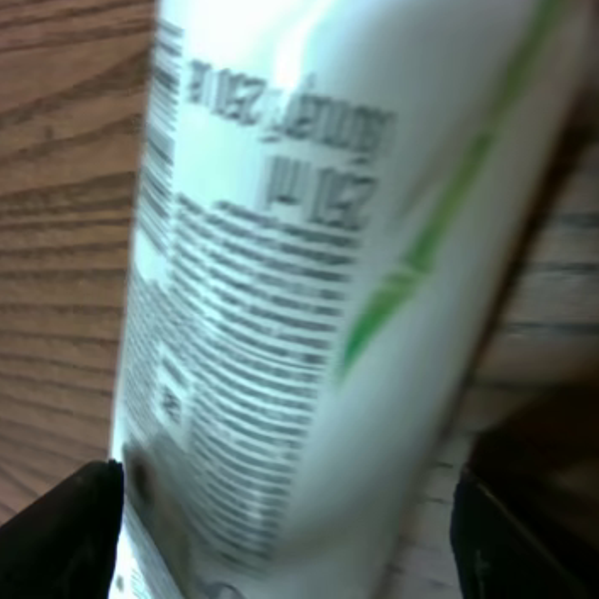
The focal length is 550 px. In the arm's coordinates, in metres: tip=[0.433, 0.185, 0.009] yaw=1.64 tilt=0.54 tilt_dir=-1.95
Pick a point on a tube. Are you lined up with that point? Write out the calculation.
Tube: pixel (360, 106)
Going straight down, the gripper lands at: (284, 493)
Error right in the image ~ 0.019 m
Error up in the image ~ 0.060 m
Image right, in the arm's axes = (cos(yaw), sin(yaw)) = (cos(1.64), sin(1.64)) = (-0.069, 0.998)
Image up, in the arm's axes = (-sin(yaw), cos(yaw)) = (-0.998, -0.069)
Move = error right * image right + error up * image up = 0.019 * (-0.069, 0.998) + 0.060 * (-0.998, -0.069) = (-0.061, 0.015) m
New position = tip + move = (0.433, 0.185) + (-0.061, 0.015) = (0.372, 0.200) m
Distance to move = sqrt((-0.061)**2 + 0.015**2) = 0.063 m
Lined up (within 0.02 m)? 0.063 >= 0.02, so no
